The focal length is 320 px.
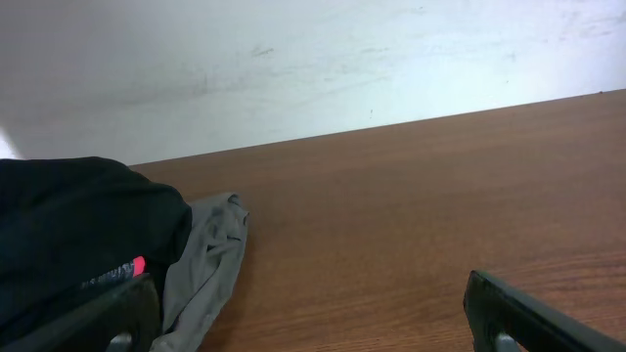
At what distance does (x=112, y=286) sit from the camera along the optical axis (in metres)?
0.227

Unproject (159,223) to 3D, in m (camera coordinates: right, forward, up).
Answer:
(-0.130, 0.267, -0.040)

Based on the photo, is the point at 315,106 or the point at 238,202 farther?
the point at 315,106

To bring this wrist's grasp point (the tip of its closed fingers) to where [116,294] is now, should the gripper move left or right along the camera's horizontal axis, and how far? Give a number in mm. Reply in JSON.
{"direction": "left", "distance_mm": 47}

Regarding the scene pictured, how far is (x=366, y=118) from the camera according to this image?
2.032 ft

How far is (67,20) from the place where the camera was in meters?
0.502

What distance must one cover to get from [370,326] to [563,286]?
0.566 ft

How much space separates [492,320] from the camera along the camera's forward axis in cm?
8.1

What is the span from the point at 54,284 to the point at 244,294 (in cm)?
15.3

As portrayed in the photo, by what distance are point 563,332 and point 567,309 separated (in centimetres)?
26.4

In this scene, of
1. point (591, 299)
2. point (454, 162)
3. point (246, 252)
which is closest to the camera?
point (591, 299)

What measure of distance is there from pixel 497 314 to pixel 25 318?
270 mm

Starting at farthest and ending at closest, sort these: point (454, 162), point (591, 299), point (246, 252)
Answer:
point (454, 162)
point (246, 252)
point (591, 299)

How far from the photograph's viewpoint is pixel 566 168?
42.3 centimetres

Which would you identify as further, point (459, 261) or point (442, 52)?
point (442, 52)

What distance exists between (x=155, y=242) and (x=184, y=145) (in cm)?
39.7

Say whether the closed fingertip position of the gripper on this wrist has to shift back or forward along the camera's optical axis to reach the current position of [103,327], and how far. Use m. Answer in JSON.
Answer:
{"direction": "back", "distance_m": 0.024}

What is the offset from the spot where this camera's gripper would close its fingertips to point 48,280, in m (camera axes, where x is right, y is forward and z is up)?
(-0.177, 0.116, -0.036)

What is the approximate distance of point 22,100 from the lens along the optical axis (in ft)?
1.826

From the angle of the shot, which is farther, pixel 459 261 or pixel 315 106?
pixel 315 106

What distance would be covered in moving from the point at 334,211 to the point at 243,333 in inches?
7.29

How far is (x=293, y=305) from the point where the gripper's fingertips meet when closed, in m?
0.217

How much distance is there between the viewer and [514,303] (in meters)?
0.073

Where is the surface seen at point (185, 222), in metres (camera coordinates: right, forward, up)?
(-0.123, 0.302, -0.044)

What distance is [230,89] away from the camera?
57.3cm

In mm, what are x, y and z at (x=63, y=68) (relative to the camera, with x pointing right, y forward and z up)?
(-428, 536, 184)

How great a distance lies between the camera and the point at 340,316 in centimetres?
27.9
